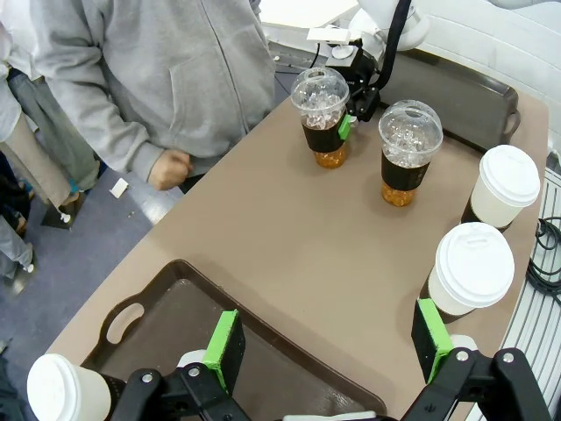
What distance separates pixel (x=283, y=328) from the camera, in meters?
Maybe 0.426 meters.
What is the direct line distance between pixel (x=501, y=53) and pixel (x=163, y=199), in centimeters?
I'd say 217.7 centimeters.
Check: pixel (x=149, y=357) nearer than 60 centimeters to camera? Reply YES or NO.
YES
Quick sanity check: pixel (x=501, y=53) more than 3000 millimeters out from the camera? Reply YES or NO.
NO
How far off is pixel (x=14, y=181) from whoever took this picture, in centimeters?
I'd say 181.3 centimeters.
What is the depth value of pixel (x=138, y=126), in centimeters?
Around 53.9 centimeters.
